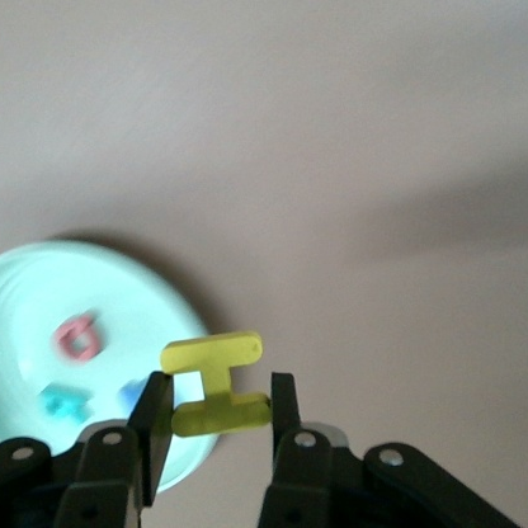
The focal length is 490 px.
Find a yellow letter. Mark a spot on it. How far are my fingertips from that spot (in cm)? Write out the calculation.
Where the fingertips would meet: at (220, 414), depth ≈ 16.4 cm
Yellow letter: at (213, 386), depth ≈ 14.5 cm
Forward = object depth - fingertip depth = 14.5 - 16.4 = -1.9 cm
Right of the fingertips ≈ -0.1 cm
Down from the fingertips ≈ -1.6 cm
Straight-line distance = √(forward² + right² + down²) = √((-1.9)² + (-0.1)² + (-1.6)²) = 2.5 cm
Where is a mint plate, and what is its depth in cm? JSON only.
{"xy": [0, 301], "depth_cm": 34.9}
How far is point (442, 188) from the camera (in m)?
0.278
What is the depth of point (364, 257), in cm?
29.8
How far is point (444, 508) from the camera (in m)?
0.092
